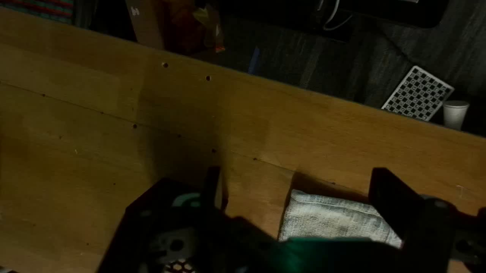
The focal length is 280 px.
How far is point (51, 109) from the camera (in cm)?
55.5
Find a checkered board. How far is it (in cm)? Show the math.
Pixel: (417, 94)
Endpoints: (398, 84), (436, 112)
Apparent size = √((436 - 398)² + (112 - 84)²) = 47 px
Real size ≈ 20.3 cm
Depth = focal length · real size / apparent size = 280 · 20.3 / 47 = 120.9 cm
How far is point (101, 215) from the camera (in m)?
0.593
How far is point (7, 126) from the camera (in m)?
0.583
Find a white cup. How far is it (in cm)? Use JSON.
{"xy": [455, 113], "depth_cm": 112.1}
